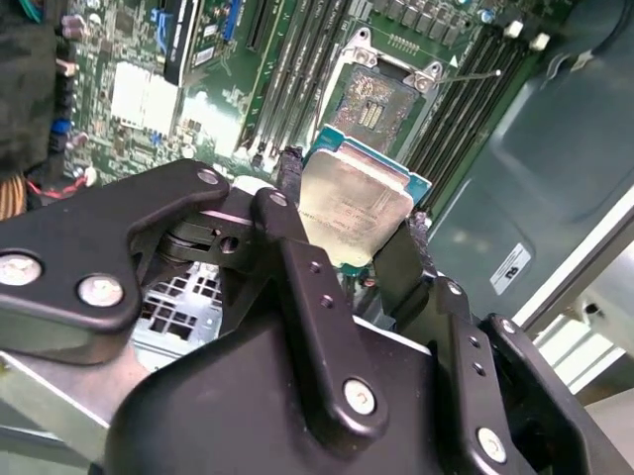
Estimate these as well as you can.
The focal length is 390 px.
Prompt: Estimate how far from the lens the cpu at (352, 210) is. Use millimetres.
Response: Approximately 144 mm.

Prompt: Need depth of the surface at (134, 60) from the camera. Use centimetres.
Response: Roughly 27.8 cm.

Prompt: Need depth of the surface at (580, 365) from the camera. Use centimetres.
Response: 42.4 cm, roughly.

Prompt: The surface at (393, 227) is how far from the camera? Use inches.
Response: It's about 5.8 in away.

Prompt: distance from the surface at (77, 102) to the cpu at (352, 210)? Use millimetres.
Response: 261 mm or so.

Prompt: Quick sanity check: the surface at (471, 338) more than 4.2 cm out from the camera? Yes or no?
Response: yes

